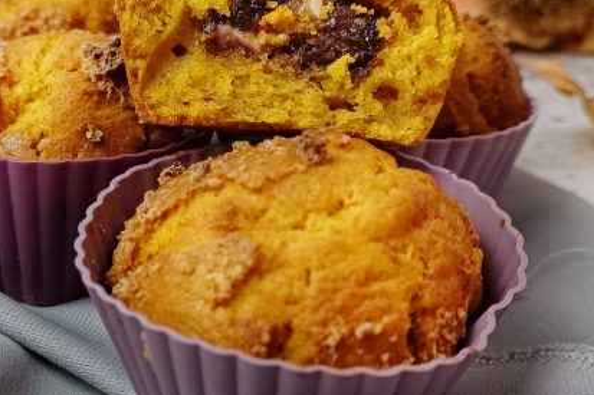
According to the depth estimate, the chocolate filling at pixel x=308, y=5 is 339 millimetres from the camera.
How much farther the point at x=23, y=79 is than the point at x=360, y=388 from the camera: 65 millimetres.
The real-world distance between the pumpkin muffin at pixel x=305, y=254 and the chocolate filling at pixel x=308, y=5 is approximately 52 millimetres.
